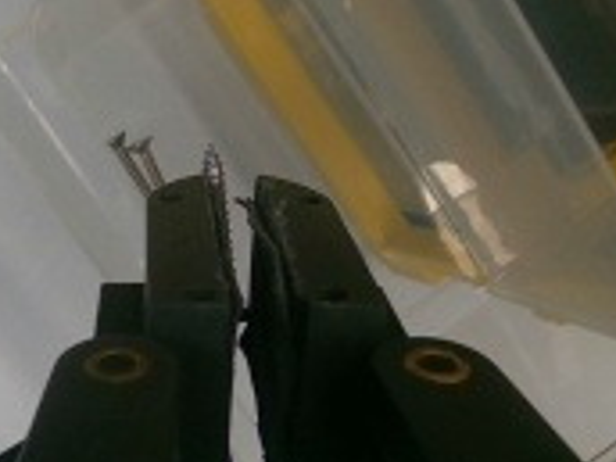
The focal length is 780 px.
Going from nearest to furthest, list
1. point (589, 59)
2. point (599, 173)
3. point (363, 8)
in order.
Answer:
1. point (599, 173)
2. point (363, 8)
3. point (589, 59)

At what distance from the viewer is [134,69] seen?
30.5 cm

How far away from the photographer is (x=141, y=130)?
30.8 cm

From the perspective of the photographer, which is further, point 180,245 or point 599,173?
point 599,173

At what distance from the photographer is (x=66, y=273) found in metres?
0.304

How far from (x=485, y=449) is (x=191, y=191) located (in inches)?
2.72

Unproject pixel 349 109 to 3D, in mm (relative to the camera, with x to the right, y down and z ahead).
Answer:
(14, -45, 296)

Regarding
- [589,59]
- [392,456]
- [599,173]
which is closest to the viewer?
[392,456]

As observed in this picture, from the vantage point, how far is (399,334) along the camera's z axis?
0.085 m

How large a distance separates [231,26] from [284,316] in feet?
0.775

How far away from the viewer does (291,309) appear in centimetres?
8.5

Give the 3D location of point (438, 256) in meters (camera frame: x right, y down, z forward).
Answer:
(0.043, 0.008, 0.277)

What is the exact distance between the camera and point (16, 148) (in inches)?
11.50

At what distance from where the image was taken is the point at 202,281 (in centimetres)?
8.6

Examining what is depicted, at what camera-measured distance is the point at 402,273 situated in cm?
30.9

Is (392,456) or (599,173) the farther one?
(599,173)

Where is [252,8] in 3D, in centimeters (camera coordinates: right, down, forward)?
(-2.2, -8.5, 29.8)

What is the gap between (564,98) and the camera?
140mm

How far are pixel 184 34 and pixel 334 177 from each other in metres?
0.084

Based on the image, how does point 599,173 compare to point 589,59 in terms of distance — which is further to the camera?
point 589,59

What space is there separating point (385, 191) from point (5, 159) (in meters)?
0.149

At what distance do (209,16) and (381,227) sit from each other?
0.108 m
